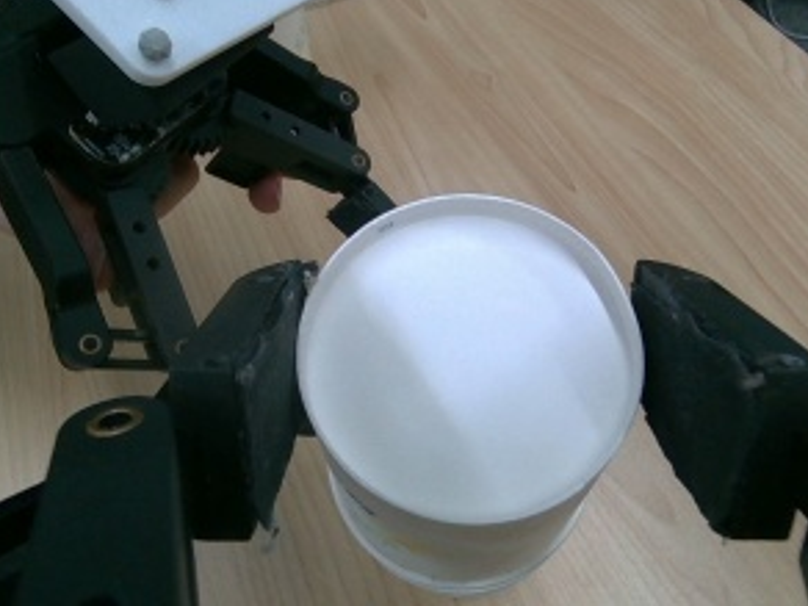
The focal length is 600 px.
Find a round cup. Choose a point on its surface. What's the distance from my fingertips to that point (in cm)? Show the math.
Where the fingertips would meet: pixel (466, 308), depth: about 11.2 cm
Round cup: pixel (471, 363), depth: about 8.9 cm
Forward = object depth - fingertip depth = 8.9 - 11.2 = -2.3 cm
Right of the fingertips: about -0.1 cm
Down from the fingertips: about 0.7 cm
Total distance = sqrt(forward^2 + right^2 + down^2) = sqrt((-2.3)^2 + (-0.1)^2 + 0.7^2) = 2.4 cm
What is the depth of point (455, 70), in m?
0.39
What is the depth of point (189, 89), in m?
0.16
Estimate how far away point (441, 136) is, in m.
0.36
